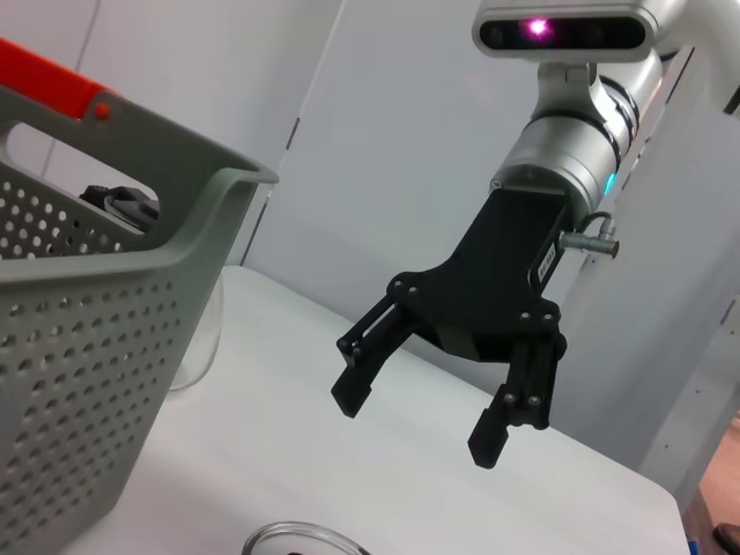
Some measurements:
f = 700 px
Q1. Along the viewing direction, how far away is point 282,525? I need it in centimetres. Answer in a sentence.
A1. It's roughly 41.2 centimetres from the lens.

Q2. How far back from the lens is point 204,109? I need it in centimetres. Answer in a sentence.
A2. Point 204,109 sits about 69.6 centimetres away.

Q3. Determine whether point 436,441 or point 105,280 is closer to the camera. Answer in a sentence.
A3. Point 105,280 is the nearer one.

Q4. how far away is point 526,387 from the camera in this shot
I need it in centimetres. Answer in a sentence.
A4. I'd estimate 31.5 centimetres.

